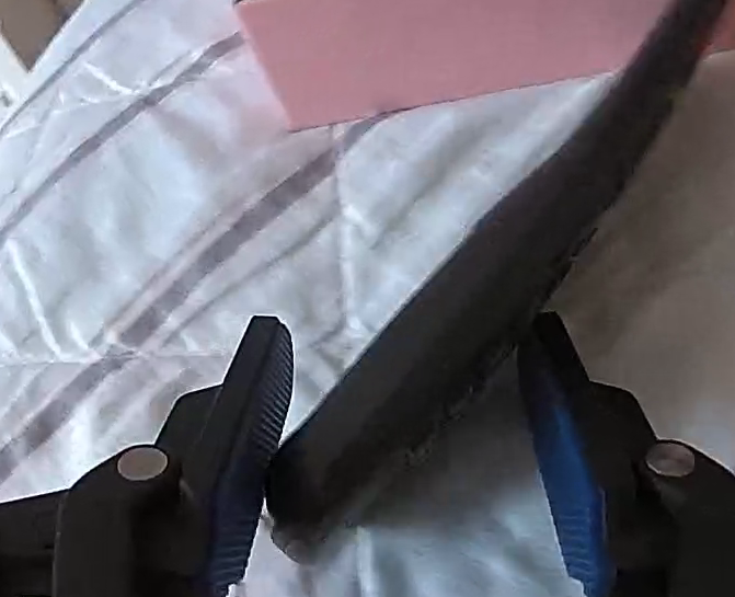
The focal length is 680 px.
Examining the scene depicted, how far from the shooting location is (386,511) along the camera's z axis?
12.5cm

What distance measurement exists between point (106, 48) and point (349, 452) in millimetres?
204

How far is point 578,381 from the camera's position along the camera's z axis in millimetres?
95

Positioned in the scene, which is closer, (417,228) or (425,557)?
(425,557)

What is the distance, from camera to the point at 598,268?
13.8 centimetres

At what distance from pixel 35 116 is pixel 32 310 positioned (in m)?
0.089

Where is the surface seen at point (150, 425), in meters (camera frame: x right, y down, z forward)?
(-0.048, 0.030, 0.144)

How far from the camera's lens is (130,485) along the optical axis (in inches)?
2.92

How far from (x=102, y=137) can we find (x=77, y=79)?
0.043 meters

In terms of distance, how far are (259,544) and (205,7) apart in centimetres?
18.5

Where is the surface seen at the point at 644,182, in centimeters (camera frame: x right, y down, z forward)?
(6.4, -2.5, 14.5)

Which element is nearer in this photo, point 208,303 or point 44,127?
point 208,303

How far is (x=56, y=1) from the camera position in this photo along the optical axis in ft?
3.069

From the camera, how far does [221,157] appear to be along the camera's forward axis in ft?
0.593

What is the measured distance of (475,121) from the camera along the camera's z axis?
0.166m

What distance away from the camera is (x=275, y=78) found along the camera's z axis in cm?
16.6

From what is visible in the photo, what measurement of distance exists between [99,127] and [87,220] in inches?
1.55

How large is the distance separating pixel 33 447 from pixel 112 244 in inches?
2.33

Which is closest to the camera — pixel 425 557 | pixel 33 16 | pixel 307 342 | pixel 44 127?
pixel 425 557

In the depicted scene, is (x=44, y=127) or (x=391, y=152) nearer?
(x=391, y=152)

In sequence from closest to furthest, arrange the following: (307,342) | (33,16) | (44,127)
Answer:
1. (307,342)
2. (44,127)
3. (33,16)

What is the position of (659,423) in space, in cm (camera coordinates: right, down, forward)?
(5.4, 2.6, 11.8)

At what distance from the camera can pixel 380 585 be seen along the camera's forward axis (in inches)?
4.63
